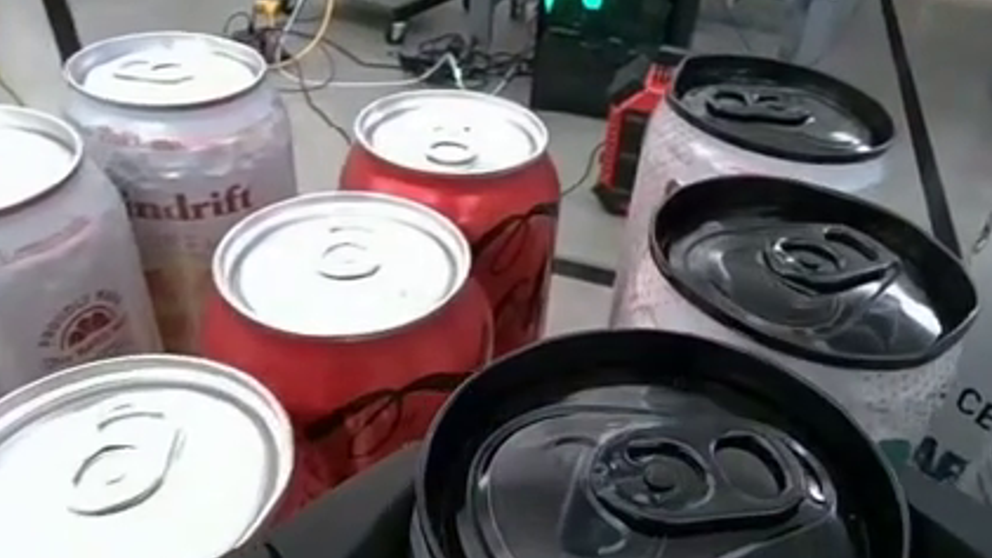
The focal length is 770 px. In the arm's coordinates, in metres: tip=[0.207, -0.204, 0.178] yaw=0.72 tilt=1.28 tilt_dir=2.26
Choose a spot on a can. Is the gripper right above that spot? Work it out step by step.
Can: pixel (660, 537)
Spot straight below the gripper: (642, 476)
Error right in the image ≈ -0.002 m
Error up in the image ≈ -0.020 m
Image right, in the arm's axes = (cos(yaw), sin(yaw)) = (cos(0.72), sin(0.72)) = (0.752, 0.659)
Image up, in the arm's axes = (-sin(yaw), cos(yaw)) = (-0.659, 0.752)
Move = error right × image right + error up × image up = -0.002 × (0.752, 0.659) + (-0.020) × (-0.659, 0.752) = (0.012, -0.016) m
Target = tip + move = (0.207, -0.204) + (0.012, -0.016) = (0.219, -0.220) m
Distance to move = √(0.012² + (-0.016)²) = 0.02000 m
Lined up (within 0.02 m)? 0.02000 ≥ 0.02, so no
